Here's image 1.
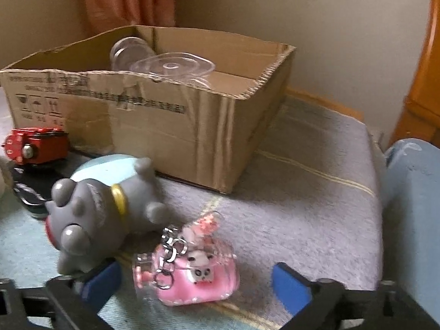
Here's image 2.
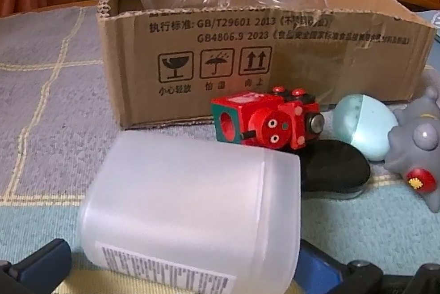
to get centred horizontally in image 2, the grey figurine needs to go left.
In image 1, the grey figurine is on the left.
